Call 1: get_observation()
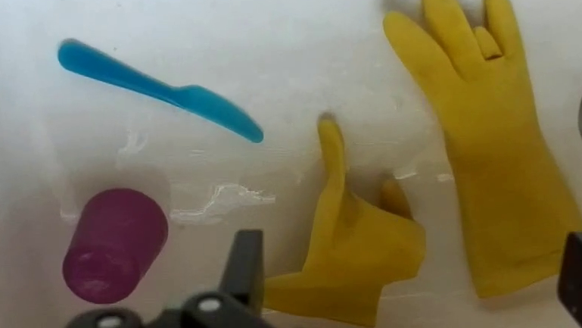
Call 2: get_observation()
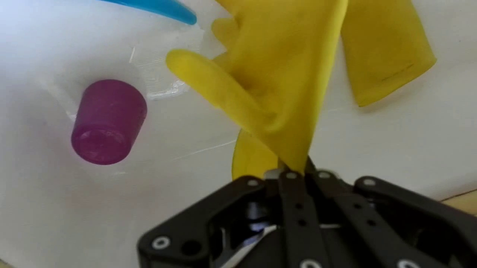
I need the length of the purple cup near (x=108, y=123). 10.2 centimeters
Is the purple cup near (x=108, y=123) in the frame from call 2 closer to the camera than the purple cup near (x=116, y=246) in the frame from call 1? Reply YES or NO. YES
